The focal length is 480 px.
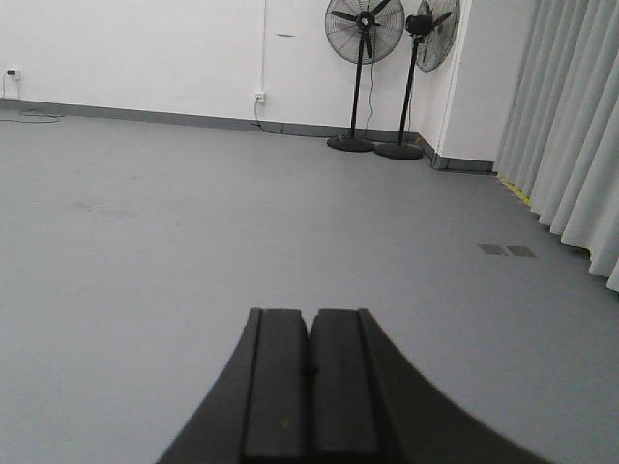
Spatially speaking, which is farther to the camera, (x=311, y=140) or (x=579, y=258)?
(x=311, y=140)

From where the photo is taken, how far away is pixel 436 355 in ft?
5.066

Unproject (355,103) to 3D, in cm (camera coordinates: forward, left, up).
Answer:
(381.8, -33.9, 87.5)

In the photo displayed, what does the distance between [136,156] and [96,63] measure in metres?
1.246

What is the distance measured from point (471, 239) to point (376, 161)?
1285mm

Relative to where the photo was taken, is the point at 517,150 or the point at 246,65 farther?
the point at 246,65

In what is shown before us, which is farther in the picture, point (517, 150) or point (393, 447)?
point (517, 150)

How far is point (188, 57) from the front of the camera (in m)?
3.891

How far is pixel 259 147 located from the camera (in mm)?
3634

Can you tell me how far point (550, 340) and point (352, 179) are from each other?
1.684m

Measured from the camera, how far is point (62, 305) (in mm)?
1626

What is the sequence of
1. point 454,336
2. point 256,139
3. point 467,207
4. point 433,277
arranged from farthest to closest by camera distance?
point 256,139 → point 467,207 → point 433,277 → point 454,336

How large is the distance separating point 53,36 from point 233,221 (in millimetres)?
2642

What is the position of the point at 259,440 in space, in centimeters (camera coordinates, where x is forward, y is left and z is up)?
(8.9, 1.0, -4.2)

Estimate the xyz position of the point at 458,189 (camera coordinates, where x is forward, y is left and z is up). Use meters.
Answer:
(3.065, -0.926, 0.154)

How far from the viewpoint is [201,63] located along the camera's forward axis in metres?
3.907

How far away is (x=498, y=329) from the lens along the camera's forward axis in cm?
170.5

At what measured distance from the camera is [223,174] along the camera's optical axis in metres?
3.008

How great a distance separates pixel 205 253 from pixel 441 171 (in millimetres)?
1996

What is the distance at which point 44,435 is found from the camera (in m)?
1.147

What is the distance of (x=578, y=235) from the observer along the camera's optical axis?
88.59 inches

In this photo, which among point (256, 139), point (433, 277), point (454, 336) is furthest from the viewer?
point (256, 139)

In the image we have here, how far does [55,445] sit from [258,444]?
129.5 cm
